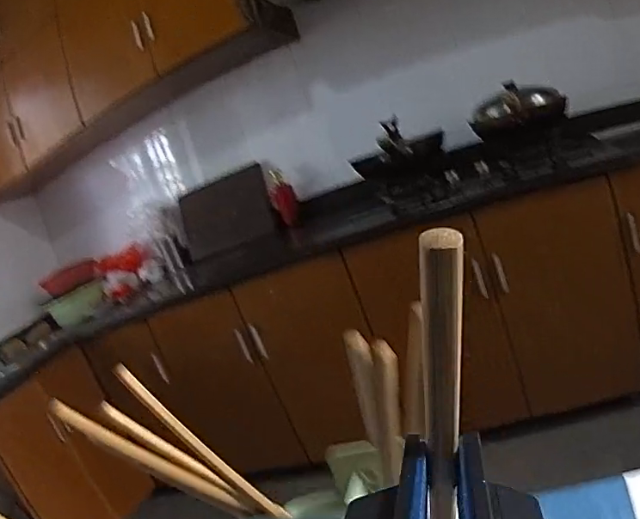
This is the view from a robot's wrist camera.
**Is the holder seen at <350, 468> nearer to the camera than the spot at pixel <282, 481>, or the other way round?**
The holder seen at <350, 468>.

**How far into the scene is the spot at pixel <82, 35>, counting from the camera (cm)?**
183.5 cm.

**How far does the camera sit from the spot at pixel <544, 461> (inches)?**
52.9 in.

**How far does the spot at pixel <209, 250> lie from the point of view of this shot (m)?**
2.209 m.

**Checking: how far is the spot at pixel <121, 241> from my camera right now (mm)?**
2477 mm.

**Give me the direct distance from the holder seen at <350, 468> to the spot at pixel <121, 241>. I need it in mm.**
2358 mm.

